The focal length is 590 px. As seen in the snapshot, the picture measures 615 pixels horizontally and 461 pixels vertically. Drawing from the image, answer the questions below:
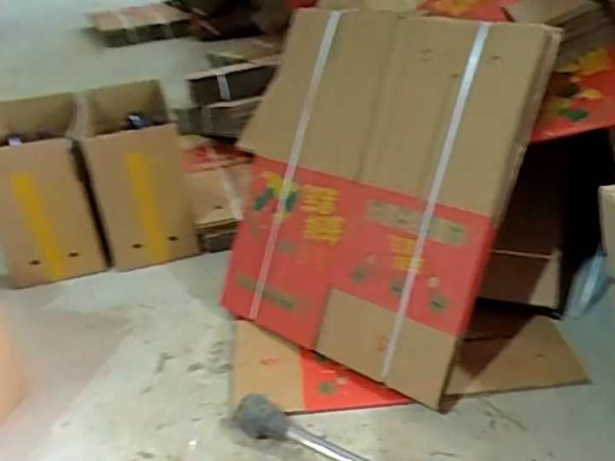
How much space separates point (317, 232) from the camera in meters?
1.09

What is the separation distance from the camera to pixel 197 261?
4.624ft

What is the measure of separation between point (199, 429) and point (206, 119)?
1.10 meters

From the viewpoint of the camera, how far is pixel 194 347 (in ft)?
3.77

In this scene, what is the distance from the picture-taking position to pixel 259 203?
3.915 ft

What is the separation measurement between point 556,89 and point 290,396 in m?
0.70

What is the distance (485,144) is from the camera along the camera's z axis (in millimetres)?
1040

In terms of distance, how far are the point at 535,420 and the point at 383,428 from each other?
25.2 centimetres

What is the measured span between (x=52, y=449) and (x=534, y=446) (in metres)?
0.76

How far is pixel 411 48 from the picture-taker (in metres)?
1.08

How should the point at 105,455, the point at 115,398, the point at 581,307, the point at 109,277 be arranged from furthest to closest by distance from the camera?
the point at 109,277, the point at 581,307, the point at 115,398, the point at 105,455

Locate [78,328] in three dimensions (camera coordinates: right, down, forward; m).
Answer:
(-0.441, 0.188, 1.149)

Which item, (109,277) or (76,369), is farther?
(109,277)

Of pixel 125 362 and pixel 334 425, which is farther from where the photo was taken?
pixel 125 362

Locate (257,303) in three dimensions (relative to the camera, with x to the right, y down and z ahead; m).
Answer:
(-0.098, 0.143, 1.165)

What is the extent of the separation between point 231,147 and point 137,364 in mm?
809

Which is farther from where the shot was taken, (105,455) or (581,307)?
(581,307)

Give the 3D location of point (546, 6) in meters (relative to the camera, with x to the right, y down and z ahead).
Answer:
(0.464, -0.435, 1.141)

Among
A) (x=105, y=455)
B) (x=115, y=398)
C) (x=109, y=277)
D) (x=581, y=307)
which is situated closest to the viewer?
(x=105, y=455)

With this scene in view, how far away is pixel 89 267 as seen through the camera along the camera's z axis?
4.441 ft

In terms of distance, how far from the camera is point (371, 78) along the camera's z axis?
1.25 m

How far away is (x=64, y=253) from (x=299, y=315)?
582 millimetres

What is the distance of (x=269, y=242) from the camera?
112.2 centimetres
